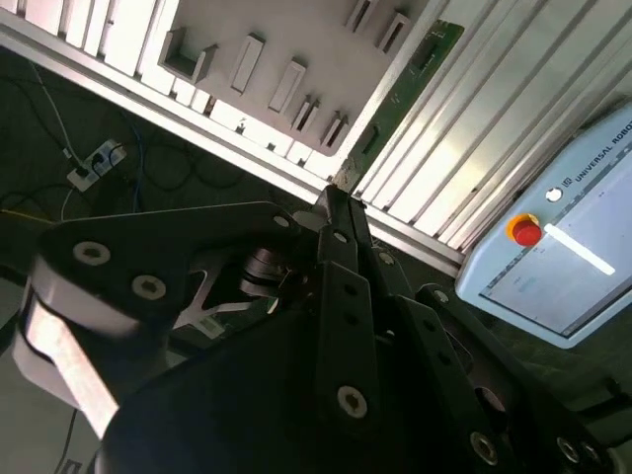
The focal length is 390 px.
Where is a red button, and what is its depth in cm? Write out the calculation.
Position in the image: (527, 232)
Edge pixels: (513, 233), (541, 233)
Apparent size = 541 − 513 = 28 px
Real size ≈ 3.0 cm
Distance from the camera = focal length × real size ÷ apparent size = 390 × 3.0 ÷ 28 = 41.8 cm
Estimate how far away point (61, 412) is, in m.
1.456
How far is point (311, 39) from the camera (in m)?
0.384
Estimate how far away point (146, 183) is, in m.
1.390
